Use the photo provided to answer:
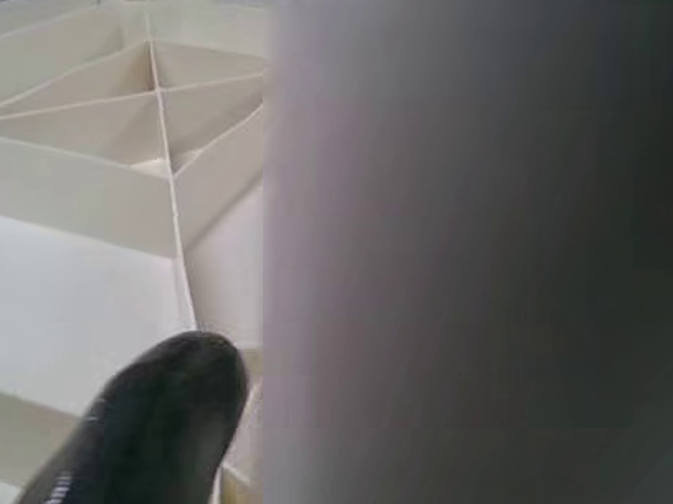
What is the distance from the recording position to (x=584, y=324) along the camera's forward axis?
0.048 meters

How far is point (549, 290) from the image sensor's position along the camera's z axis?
0.157ft

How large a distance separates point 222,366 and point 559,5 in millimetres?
54

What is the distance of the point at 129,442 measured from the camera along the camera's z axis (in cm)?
6.4

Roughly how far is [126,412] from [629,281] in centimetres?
4.9

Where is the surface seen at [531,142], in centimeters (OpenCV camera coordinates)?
(1.3, -0.7, 4.5)

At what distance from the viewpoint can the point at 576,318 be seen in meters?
0.048

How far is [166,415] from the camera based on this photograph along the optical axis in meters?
0.069

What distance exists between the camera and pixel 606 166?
0.044 meters

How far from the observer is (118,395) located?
71mm

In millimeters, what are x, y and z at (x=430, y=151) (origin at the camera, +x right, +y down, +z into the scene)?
(7, -7, 48)

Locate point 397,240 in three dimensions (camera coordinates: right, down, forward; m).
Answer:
(0.005, -0.001, 0.051)

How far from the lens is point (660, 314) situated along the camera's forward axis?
0.048 metres

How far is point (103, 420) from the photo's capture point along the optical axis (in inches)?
2.64
